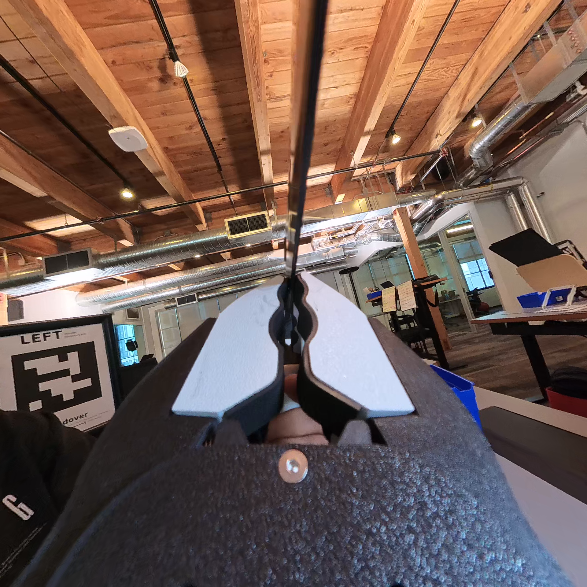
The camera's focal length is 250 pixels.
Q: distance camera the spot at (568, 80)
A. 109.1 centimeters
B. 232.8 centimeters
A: B
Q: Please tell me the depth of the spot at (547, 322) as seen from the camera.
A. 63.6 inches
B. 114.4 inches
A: A
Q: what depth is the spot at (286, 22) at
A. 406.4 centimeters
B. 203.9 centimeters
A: B
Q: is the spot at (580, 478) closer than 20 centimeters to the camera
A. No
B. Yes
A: A
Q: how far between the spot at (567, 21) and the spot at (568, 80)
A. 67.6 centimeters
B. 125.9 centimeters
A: A
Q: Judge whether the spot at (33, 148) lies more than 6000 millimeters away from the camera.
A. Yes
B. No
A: B
